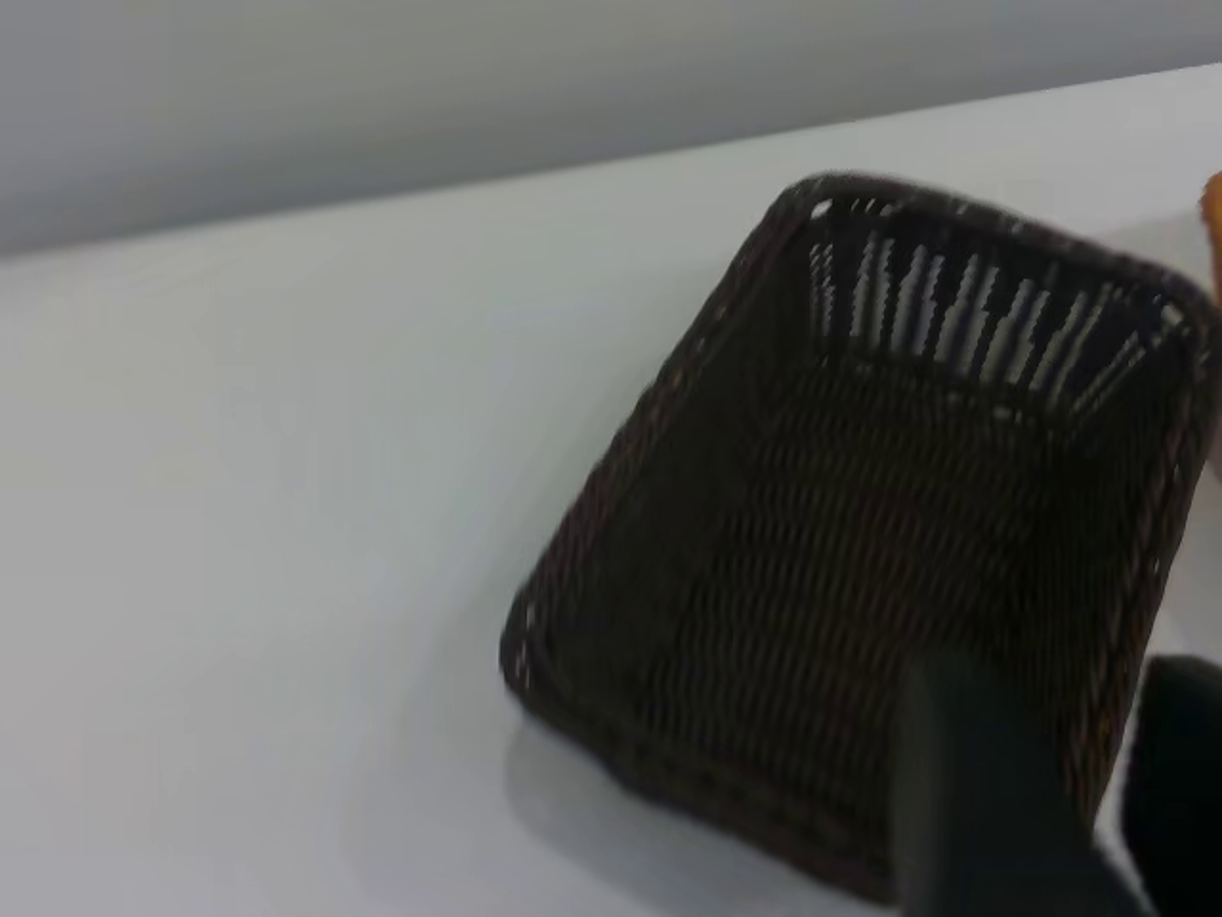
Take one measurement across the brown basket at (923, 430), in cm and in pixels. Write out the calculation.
Actual span ≈ 21.0 cm
Edge pixels: (615, 439), (1149, 630)
Span in the image = √((1149 - 615)² + (630 - 439)²) = 567 px
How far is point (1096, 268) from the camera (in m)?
0.489
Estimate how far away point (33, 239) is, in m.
0.769
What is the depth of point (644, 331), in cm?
65.4
